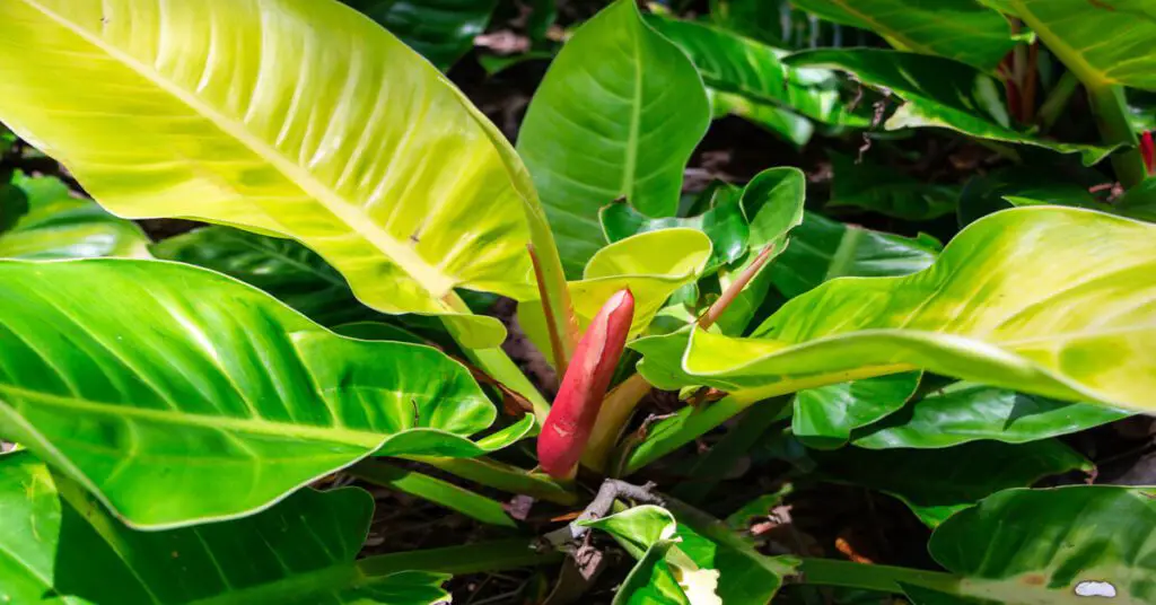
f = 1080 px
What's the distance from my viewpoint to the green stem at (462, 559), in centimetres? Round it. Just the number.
70
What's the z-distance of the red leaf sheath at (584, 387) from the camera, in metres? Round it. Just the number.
0.61
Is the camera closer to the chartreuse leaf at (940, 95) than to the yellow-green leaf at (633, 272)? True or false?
false
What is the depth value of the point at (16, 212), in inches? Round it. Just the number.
36
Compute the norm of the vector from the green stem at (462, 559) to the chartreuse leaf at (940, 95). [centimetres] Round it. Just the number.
52
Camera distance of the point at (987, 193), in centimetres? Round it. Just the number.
83
